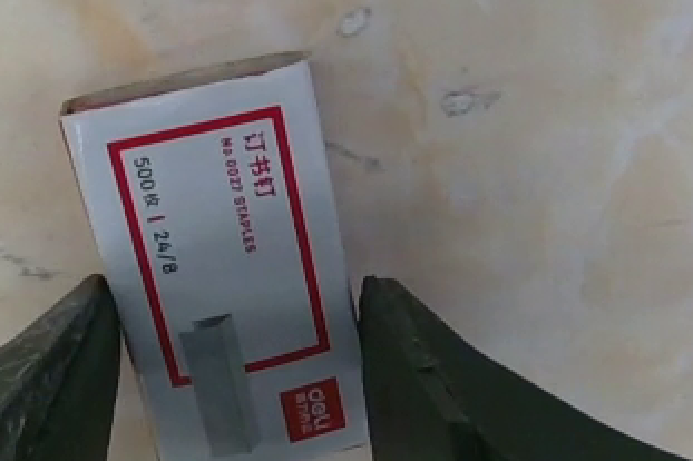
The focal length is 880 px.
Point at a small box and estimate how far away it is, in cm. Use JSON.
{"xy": [201, 168], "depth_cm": 13.2}
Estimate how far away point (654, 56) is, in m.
0.158
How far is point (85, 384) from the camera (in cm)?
11.6
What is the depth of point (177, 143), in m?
0.131
